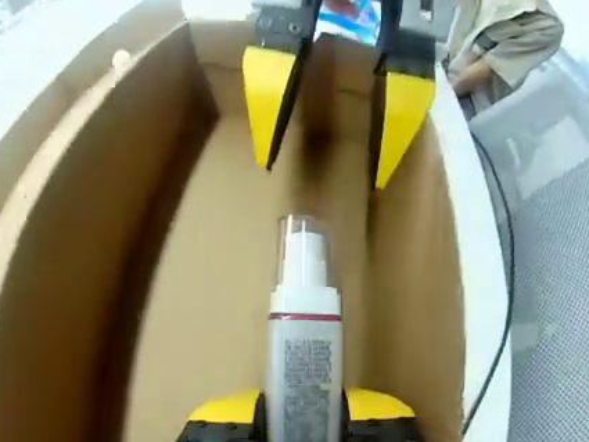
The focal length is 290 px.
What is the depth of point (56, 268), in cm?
8.7
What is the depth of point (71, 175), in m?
0.087
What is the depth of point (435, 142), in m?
0.116
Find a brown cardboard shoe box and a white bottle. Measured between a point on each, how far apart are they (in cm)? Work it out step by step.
Brown cardboard shoe box: pixel (115, 309), depth ≈ 13.8 cm
White bottle: pixel (302, 388), depth ≈ 9.5 cm
Difference across the image ≈ 10.6 cm
Depth difference = 13.8 - 9.5 = 4.3 cm
Straight-line distance = sqrt(difference across the image^2 + depth difference^2) = sqrt(10.6^2 + 4.3^2) = 11.4 cm
